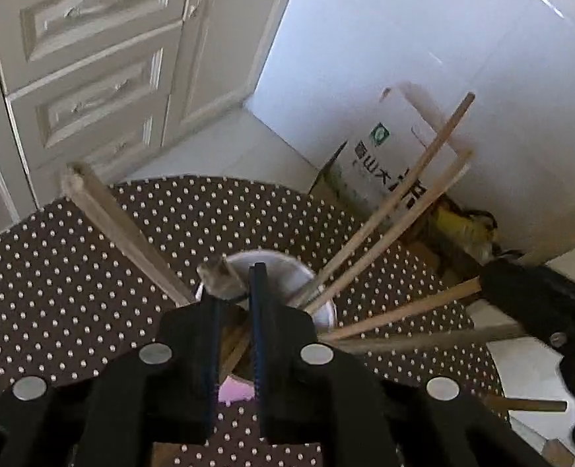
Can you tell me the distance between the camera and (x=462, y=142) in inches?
38.49

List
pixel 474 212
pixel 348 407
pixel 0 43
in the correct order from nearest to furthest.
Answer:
pixel 348 407
pixel 0 43
pixel 474 212

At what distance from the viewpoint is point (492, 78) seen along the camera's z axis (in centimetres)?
82.3

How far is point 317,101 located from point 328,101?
0.042 m

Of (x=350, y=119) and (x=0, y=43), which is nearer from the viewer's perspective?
(x=0, y=43)

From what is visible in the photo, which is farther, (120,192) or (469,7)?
(469,7)

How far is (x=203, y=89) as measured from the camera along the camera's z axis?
104.0 cm

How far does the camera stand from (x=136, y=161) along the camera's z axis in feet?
3.473

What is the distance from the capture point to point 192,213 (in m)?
0.350

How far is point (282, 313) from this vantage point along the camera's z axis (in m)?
0.101

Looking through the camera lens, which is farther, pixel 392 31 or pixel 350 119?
pixel 350 119

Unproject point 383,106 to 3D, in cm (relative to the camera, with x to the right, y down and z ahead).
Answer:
(22.7, -28.6, 89.5)

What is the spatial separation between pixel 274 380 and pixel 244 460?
0.782 feet

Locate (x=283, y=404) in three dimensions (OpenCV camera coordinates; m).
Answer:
(0.000, 0.033, 0.075)

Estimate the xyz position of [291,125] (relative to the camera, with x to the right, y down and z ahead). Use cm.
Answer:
(1.6, -35.4, 131.4)

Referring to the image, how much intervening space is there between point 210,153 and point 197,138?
0.065 m

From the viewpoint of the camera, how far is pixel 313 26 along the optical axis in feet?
3.350

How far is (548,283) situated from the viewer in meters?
0.117

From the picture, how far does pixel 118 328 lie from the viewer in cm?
28.3

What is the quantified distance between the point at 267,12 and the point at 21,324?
3.276 ft

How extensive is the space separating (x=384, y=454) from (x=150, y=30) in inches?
31.71

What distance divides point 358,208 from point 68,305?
2.960 ft

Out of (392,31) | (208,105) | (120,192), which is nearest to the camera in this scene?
(120,192)
